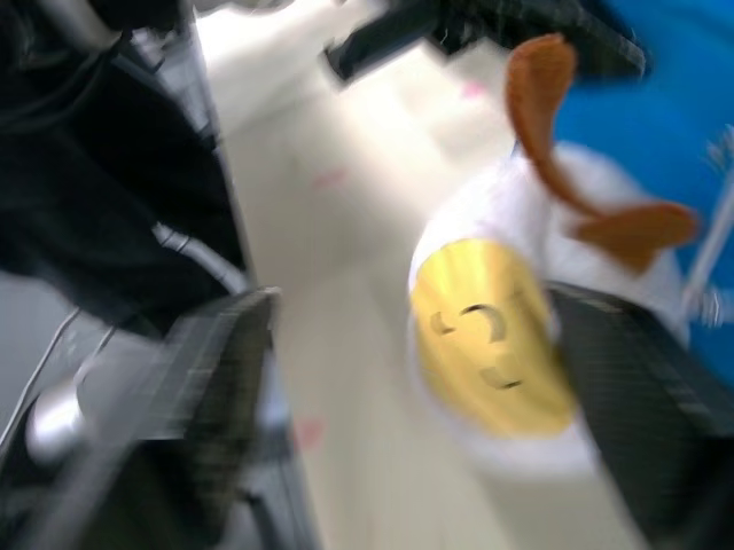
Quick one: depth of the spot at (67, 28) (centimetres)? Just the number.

20.8

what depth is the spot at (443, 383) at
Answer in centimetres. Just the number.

10.1

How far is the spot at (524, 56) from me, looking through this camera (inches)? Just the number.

3.4

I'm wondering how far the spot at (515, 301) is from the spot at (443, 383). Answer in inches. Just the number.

1.0

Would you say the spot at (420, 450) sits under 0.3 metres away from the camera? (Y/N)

Y.

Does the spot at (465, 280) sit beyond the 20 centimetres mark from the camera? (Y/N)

N.

